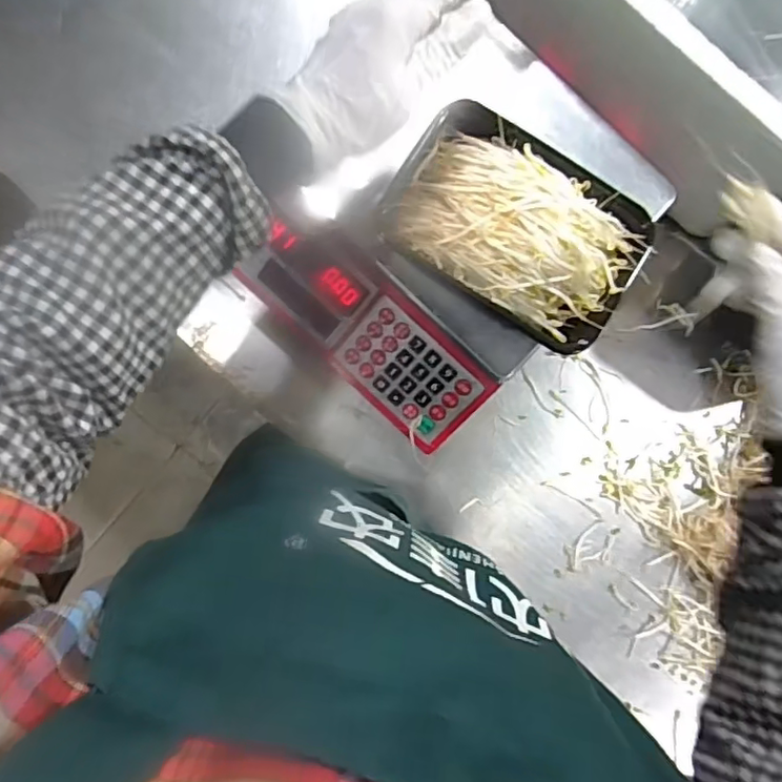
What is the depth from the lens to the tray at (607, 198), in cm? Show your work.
Edge pixels: (404, 161), (620, 299)
Real span across the view ≈ 18.5 cm
Apparent span = √((620 − 404)² + (299 − 161)²) = 256 px
Focal length ≈ 630 px
Distance from the camera = focal length × real span / apparent span = 630 × 18.5 / 256 = 45.5 cm
